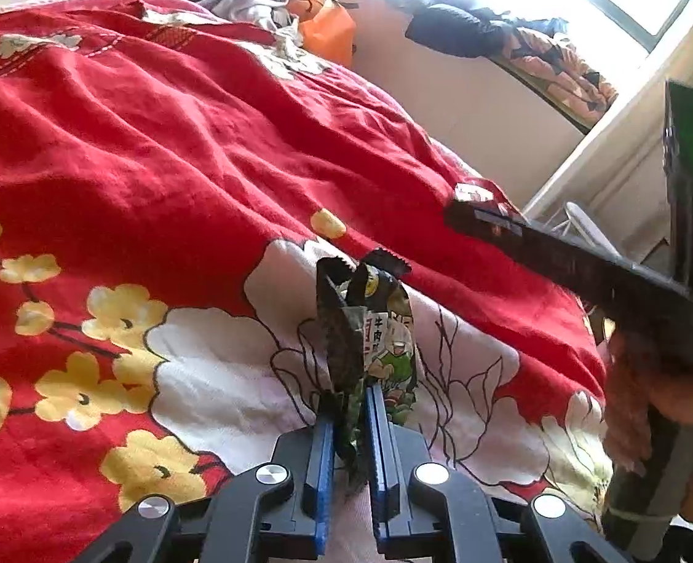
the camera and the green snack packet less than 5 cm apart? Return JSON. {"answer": false}
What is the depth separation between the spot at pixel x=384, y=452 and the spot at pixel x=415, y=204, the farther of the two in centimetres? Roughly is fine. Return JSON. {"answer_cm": 16}
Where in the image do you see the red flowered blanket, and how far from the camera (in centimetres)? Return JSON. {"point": [112, 125], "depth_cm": 15}
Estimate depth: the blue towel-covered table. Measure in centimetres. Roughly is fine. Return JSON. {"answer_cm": null}
